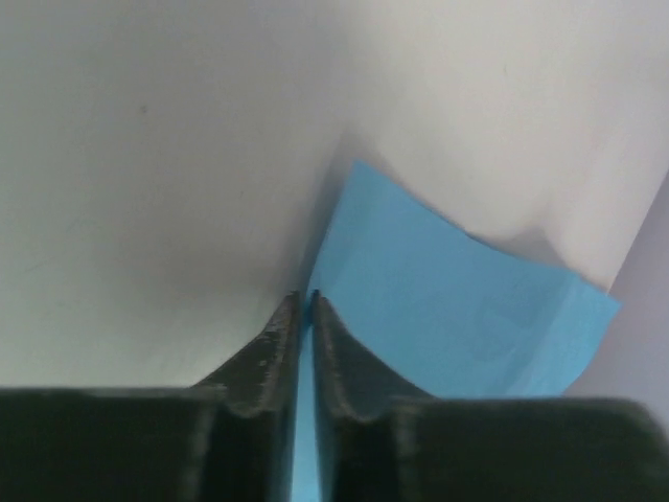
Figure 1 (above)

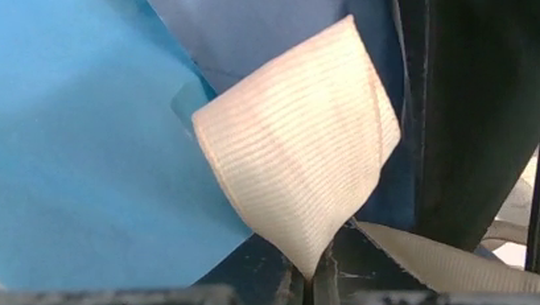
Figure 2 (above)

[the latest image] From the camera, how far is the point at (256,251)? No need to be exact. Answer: 10cm
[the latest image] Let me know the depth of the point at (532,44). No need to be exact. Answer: 13cm
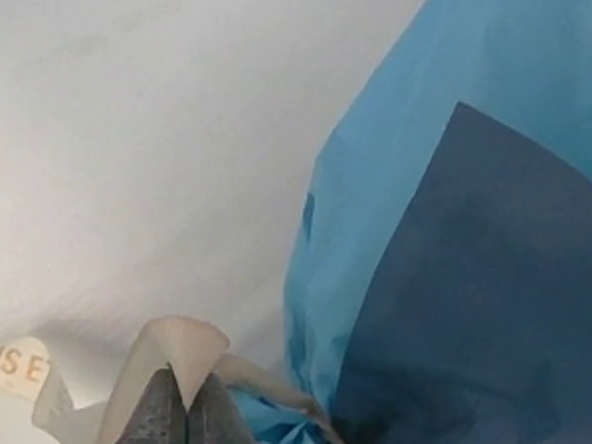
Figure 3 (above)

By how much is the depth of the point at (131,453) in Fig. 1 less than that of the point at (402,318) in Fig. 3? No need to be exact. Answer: 16cm
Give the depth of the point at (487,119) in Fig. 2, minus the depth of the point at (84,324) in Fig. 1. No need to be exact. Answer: 3cm
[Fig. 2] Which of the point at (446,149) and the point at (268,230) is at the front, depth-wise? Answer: the point at (268,230)
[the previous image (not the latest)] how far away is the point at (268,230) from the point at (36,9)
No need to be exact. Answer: 11cm
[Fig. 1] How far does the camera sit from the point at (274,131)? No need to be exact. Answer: 13cm
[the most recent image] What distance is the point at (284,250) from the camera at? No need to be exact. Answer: 31cm
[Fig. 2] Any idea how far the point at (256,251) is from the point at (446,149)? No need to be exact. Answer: 6cm
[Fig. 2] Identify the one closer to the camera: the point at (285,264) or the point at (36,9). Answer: the point at (285,264)
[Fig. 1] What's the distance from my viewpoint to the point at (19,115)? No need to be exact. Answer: 8cm
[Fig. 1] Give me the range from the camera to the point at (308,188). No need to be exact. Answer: 15cm
